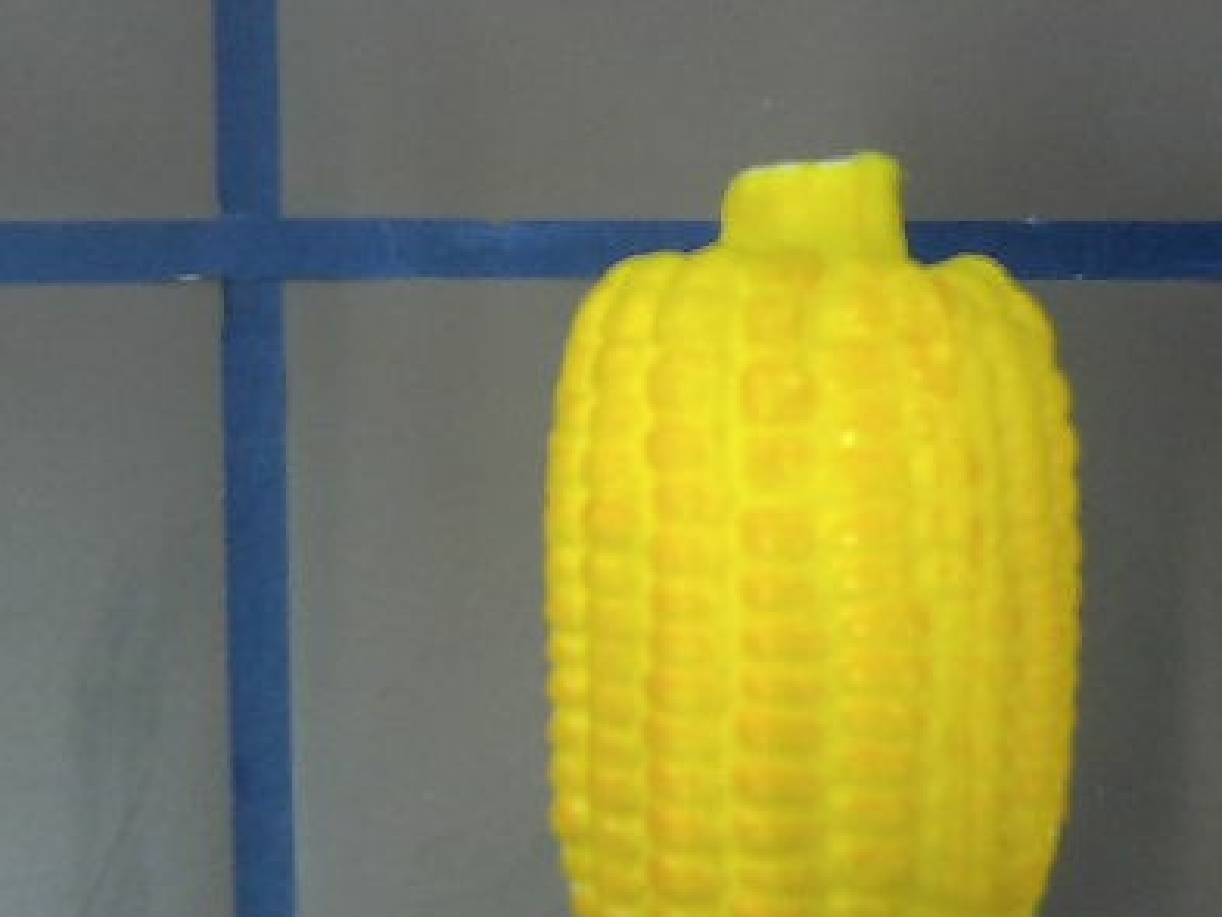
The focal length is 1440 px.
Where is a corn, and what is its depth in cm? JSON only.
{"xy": [813, 480], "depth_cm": 12.1}
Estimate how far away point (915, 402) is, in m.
0.124
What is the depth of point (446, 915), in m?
0.242
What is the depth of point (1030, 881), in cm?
13.3
